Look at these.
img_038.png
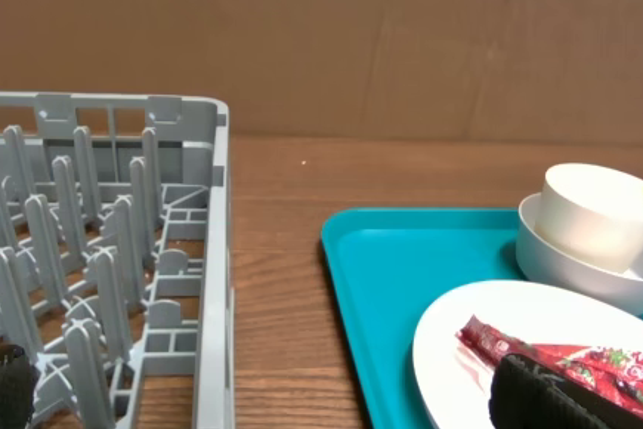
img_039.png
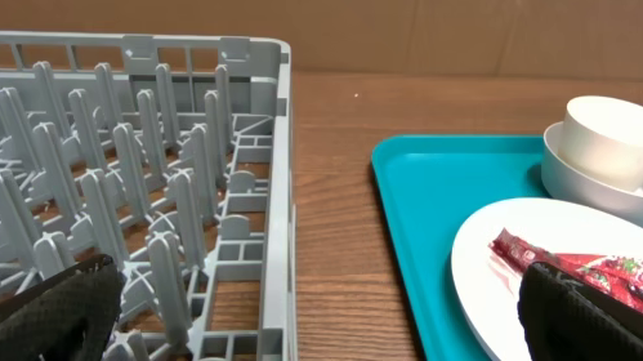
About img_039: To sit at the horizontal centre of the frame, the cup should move left.
